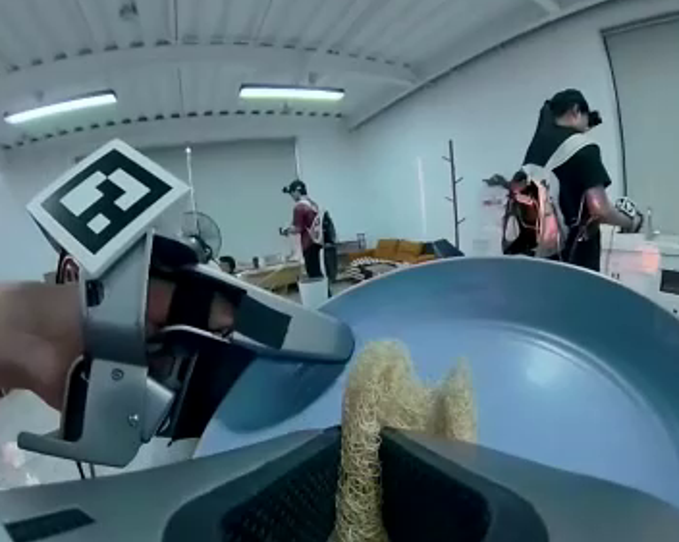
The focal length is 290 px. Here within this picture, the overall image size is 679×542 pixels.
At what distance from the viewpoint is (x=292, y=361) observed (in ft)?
0.525

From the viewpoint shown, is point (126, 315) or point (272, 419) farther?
point (272, 419)

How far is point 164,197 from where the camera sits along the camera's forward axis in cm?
13.1

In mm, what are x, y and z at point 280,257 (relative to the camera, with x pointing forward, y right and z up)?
(4724, -961, 224)

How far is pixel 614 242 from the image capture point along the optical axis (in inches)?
55.57

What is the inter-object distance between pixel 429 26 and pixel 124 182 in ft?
10.962

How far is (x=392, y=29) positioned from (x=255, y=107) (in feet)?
7.690

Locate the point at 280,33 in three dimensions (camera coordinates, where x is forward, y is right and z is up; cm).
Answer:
(230.9, -58.2, 221.7)

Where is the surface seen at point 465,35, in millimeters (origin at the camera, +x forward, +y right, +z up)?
(2414, 1258, 2482)

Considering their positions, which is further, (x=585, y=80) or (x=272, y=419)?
(x=585, y=80)

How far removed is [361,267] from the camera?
159.55 inches

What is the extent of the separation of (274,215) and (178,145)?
178.3 cm

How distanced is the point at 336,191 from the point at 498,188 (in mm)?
2781

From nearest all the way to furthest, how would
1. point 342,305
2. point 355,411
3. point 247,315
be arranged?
point 355,411 < point 247,315 < point 342,305

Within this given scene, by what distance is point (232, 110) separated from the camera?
3.937 meters

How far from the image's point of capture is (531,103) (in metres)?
2.213

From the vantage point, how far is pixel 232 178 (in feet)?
13.904

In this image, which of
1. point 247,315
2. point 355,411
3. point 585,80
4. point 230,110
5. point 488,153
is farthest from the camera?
point 230,110

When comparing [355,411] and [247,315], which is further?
[247,315]

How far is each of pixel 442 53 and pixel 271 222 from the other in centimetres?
334.1

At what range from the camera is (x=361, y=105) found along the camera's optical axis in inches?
166.98

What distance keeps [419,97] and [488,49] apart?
1.162m

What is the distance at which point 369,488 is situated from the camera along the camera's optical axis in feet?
0.289
